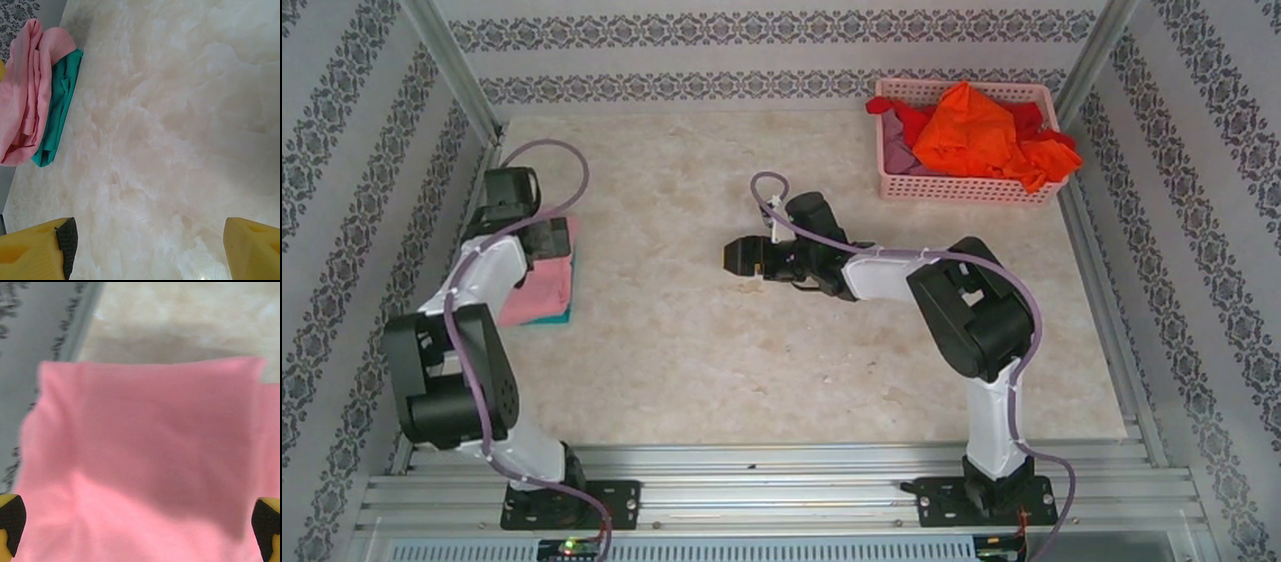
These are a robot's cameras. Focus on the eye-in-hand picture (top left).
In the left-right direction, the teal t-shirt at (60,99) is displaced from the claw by 13 centimetres left.
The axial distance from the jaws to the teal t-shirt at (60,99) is 27 centimetres.
